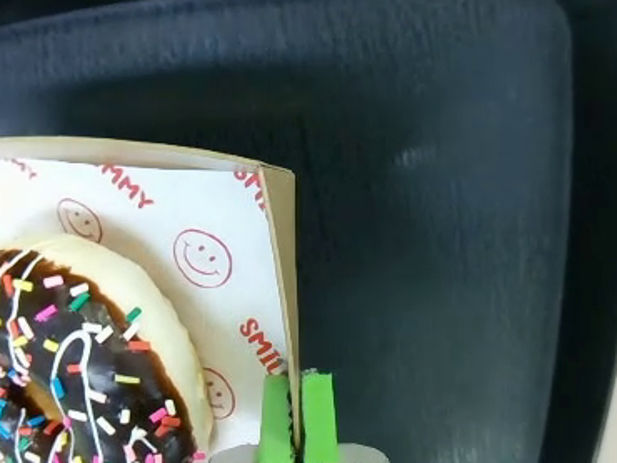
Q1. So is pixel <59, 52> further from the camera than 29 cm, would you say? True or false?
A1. False

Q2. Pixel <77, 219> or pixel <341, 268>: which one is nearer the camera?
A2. Pixel <77, 219>

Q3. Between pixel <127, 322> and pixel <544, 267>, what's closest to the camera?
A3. Pixel <127, 322>

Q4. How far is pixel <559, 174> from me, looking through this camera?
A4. About 22.2 cm

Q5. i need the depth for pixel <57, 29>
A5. About 21.3 cm

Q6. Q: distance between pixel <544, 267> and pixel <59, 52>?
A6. About 21.2 cm

